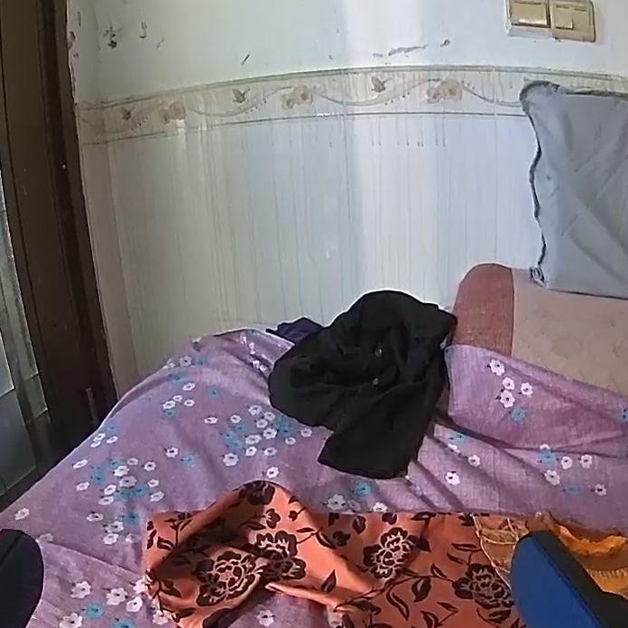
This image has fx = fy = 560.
How wide must the gripper open to fit around the black garment located at (367,378)?
A) 157.7 cm
B) 84.2 cm
C) 24.0 cm
D) 45.0 cm
Answer:
C
Tell me the distance between the camera and the black garment located at (367,378).
A) 216.6 cm
B) 136.0 cm
C) 344.9 cm
D) 85.4 cm
Answer:
D
